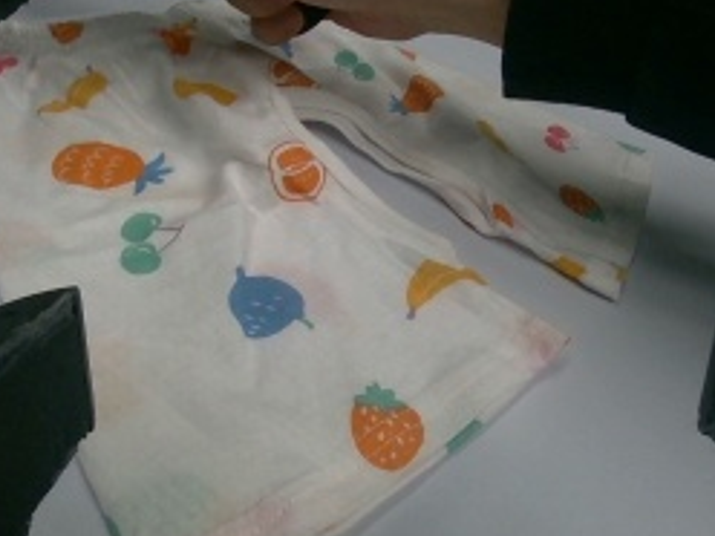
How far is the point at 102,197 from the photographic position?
0.763 ft

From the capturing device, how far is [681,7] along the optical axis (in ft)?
0.745

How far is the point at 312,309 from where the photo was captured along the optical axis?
216mm

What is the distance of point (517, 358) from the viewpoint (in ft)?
0.723

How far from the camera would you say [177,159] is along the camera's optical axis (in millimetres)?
259

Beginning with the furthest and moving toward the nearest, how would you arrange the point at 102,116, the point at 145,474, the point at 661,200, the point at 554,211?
1. the point at 661,200
2. the point at 554,211
3. the point at 102,116
4. the point at 145,474

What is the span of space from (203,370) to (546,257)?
157 mm

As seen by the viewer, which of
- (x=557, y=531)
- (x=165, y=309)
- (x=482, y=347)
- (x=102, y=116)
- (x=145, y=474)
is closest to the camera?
(x=145, y=474)

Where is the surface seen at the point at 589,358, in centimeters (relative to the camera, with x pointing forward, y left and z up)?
(23.6, -8.7, -3.4)

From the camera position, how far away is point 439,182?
288 mm

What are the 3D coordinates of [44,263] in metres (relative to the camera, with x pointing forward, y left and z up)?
(0.203, 0.103, 0.001)

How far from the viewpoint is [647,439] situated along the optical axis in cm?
21.4

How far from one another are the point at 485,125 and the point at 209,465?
0.829 feet

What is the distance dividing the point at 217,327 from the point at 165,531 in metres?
0.068

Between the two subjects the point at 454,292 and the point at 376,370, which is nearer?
the point at 376,370

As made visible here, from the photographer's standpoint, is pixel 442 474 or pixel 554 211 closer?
pixel 442 474

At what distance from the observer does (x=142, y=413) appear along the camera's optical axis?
172mm

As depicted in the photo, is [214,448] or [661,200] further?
[661,200]

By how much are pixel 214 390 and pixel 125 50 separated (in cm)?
19.3

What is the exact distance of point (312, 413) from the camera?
0.185 m

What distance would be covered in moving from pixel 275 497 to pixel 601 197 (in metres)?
0.241

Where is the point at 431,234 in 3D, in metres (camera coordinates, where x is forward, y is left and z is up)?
(0.260, -0.030, 0.014)

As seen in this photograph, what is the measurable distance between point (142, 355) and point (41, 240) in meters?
0.061
